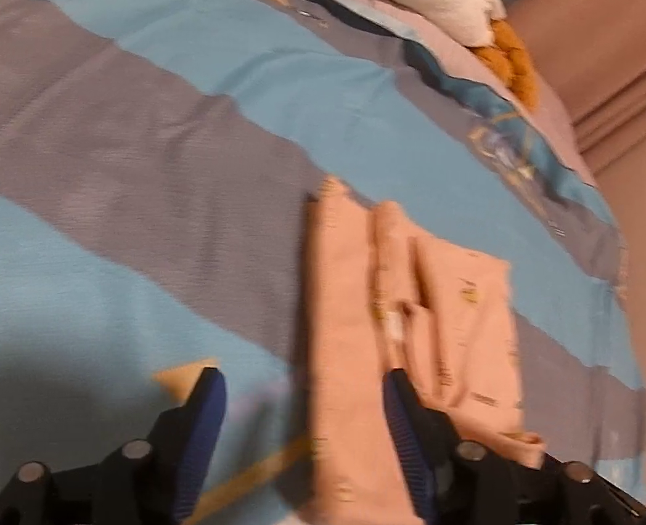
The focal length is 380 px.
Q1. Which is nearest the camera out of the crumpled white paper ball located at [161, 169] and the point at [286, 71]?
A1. Not found

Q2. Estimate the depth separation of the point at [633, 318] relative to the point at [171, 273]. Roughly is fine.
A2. Roughly 90 cm

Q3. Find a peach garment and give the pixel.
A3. [370, 323]

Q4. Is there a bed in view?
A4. Yes

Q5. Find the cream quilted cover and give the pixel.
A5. No cream quilted cover in view

